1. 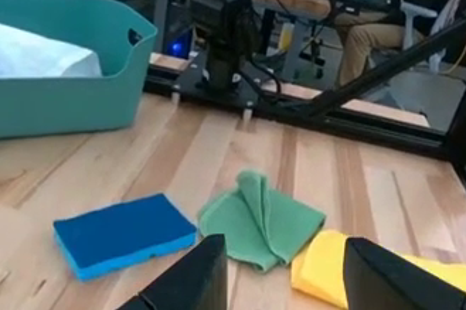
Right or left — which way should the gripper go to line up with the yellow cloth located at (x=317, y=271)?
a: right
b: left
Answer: a
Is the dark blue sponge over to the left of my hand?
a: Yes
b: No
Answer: a
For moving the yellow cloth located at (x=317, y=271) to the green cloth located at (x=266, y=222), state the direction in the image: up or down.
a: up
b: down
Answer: a
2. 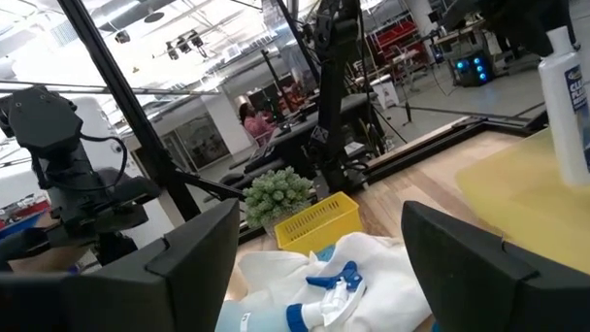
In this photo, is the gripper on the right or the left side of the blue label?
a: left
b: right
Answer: a
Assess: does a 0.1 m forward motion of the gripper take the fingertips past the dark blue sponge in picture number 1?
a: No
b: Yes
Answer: a
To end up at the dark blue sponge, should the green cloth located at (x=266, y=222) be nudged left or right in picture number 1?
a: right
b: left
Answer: b
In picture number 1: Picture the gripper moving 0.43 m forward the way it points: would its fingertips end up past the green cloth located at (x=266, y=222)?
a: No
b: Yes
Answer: b
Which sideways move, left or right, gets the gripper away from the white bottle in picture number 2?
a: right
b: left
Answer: b
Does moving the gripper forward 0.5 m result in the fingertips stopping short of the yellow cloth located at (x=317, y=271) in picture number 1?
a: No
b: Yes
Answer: a
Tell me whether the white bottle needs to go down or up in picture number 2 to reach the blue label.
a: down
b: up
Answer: b
